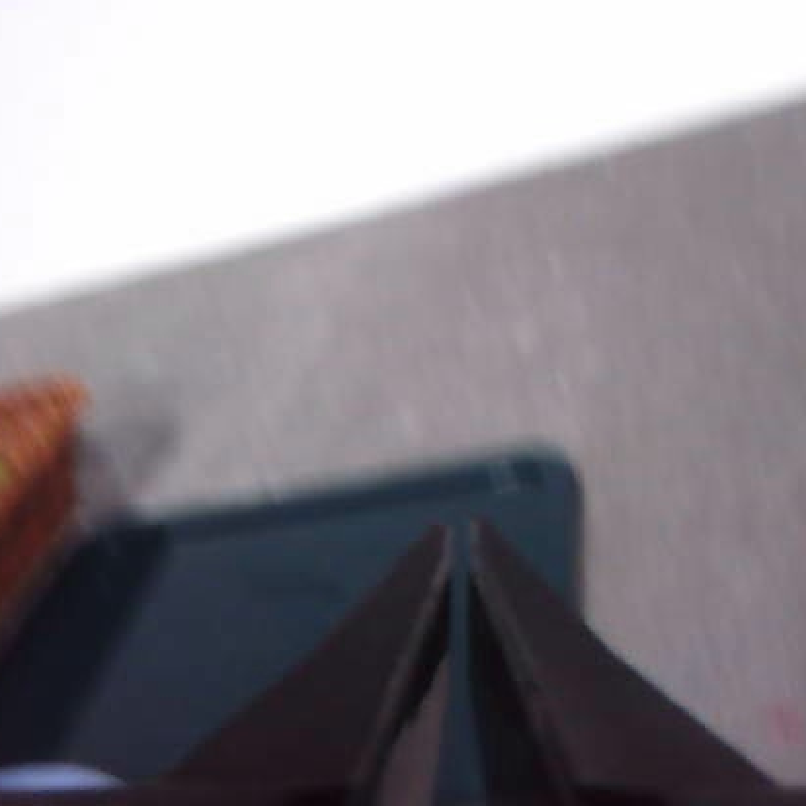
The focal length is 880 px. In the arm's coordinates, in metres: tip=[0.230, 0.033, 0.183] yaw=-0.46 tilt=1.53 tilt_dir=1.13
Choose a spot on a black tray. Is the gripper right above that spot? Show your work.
Black tray: pixel (168, 619)
Going straight down, the gripper lands: below the image
Offset right in the image ≈ -0.172 m
Offset up in the image ≈ 0.185 m
Image right, in the arm's axes = (cos(yaw), sin(yaw)) = (cos(-0.46), sin(-0.46)) = (0.896, -0.444)
Image up, in the arm's axes = (-sin(yaw), cos(yaw)) = (0.444, 0.896)
Move = offset right * image right + offset up * image up = -0.172 * (0.896, -0.444) + 0.185 * (0.444, 0.896) = (-0.072, 0.242) m
New position = tip + move = (0.230, 0.033) + (-0.072, 0.242) = (0.158, 0.275) m
Distance to move = sqrt((-0.072)^2 + 0.242^2) = 0.252 m
Lined up (within 0.02 m)? 0.252 >= 0.02, so no
